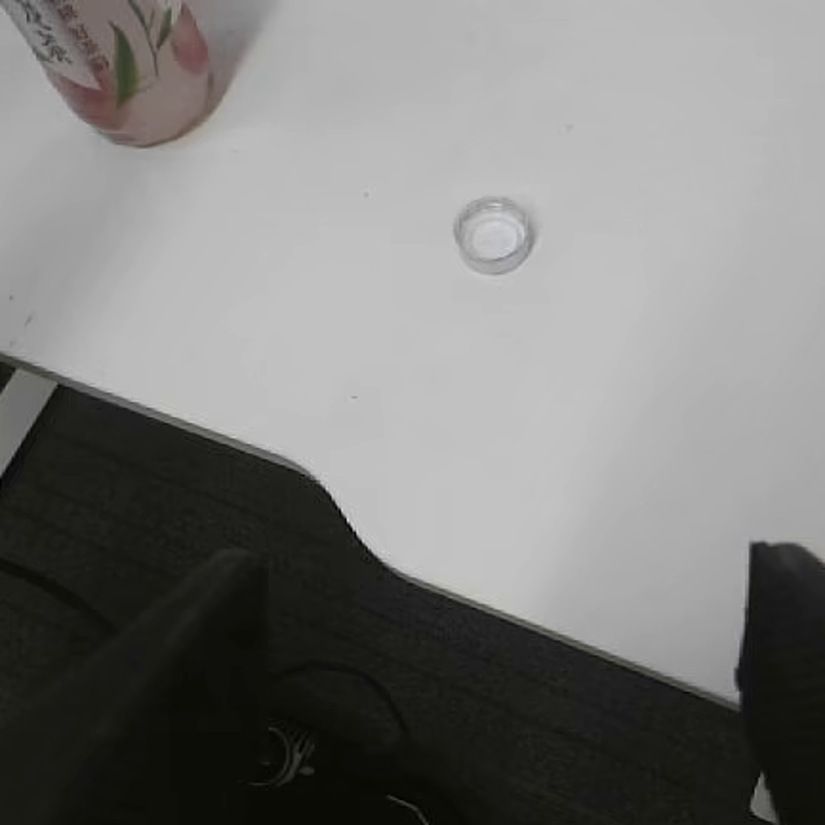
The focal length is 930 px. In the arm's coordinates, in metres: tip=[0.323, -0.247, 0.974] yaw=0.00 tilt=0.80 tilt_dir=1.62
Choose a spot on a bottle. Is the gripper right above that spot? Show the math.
Bottle: at (128, 65)
Going straight down, the gripper lands at: (538, 764)
Error right in the picture ≈ -0.150 m
Error up in the picture ≈ 0.244 m
Picture right, in the arm's axes = (cos(yaw), sin(yaw)) = (cos(0.00), sin(0.00)) = (1.000, 0.000)
Picture up, in the arm's axes = (-sin(yaw), cos(yaw)) = (0.000, 1.000)
Move = error right * picture right + error up * picture up = -0.150 * (1.000, 0.000) + 0.244 * (0.000, 1.000) = (-0.150, 0.244) m
Target = tip + move = (0.323, -0.247) + (-0.150, 0.244) = (0.173, -0.003) m
Length of the move = sqrt((-0.150)^2 + 0.244^2) = 0.286 m
Lined up (within 0.02 m)? 0.286 >= 0.02, so no
